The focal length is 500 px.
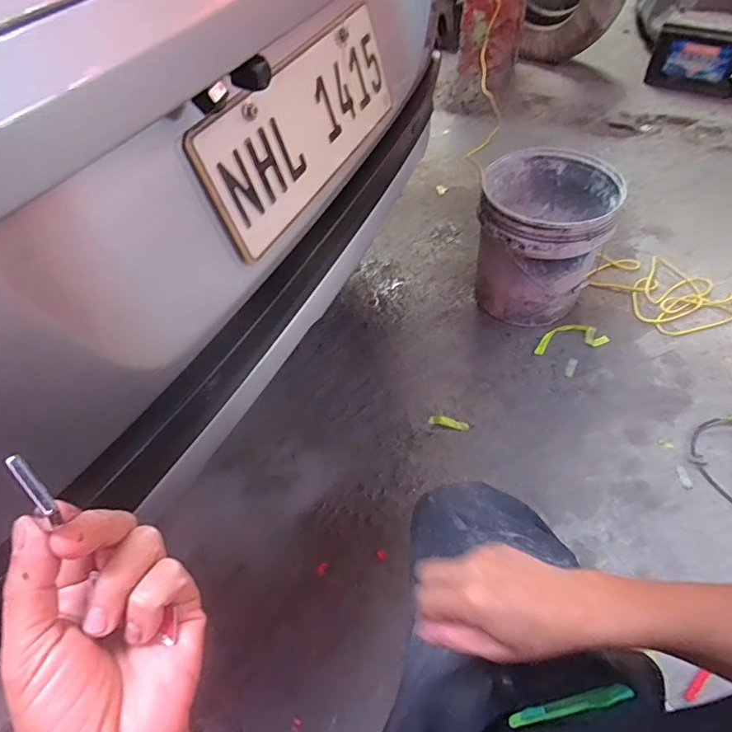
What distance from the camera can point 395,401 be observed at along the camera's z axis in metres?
1.13

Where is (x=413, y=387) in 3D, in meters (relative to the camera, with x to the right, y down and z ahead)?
(0.109, 0.050, 1.154)

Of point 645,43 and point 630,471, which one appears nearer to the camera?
point 630,471

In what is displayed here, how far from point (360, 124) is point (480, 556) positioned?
1.780 feet

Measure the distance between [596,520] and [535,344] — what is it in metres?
0.44

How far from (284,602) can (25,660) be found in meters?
0.74

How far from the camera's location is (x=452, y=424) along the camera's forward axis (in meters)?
1.08

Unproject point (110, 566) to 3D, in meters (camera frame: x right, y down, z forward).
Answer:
(-0.124, 0.097, 0.240)

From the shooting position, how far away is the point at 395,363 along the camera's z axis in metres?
1.20

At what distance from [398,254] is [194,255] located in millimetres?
1005

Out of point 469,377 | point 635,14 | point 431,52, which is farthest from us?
point 635,14

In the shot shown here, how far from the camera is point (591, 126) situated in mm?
1708

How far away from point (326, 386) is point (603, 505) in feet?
2.01

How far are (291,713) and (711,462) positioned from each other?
88.1 centimetres

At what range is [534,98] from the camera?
1.82 meters

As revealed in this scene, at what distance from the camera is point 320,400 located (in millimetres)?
1118

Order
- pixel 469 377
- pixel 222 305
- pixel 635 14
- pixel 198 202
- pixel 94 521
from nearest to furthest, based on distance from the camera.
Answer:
pixel 94 521
pixel 198 202
pixel 222 305
pixel 469 377
pixel 635 14

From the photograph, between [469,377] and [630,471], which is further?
[469,377]

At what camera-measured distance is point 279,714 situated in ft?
2.54

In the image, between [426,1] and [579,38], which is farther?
[579,38]

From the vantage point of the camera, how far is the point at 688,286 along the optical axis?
1295 millimetres

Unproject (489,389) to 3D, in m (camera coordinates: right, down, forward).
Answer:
(0.278, 0.053, 1.132)

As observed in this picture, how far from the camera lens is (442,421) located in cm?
108.4
